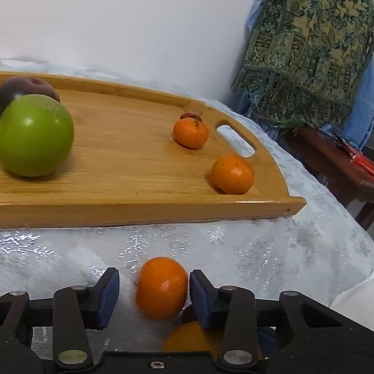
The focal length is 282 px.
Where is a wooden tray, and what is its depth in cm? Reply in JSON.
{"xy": [91, 215], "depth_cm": 17.8}
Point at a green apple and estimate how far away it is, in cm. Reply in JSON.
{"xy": [33, 135], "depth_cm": 16.3}
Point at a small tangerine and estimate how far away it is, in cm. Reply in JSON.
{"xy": [162, 287], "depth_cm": 13.9}
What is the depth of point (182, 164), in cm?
28.9
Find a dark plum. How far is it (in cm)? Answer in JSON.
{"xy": [22, 89], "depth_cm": 20.7}
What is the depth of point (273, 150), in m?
0.497
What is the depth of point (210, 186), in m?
0.272
